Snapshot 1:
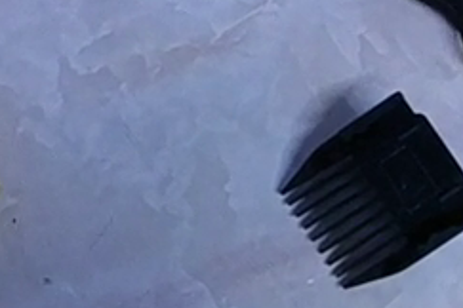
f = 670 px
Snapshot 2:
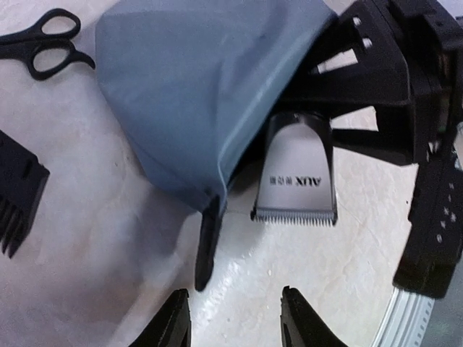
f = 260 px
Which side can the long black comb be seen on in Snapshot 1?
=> right
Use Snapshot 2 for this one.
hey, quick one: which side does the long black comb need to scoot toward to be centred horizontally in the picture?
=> right
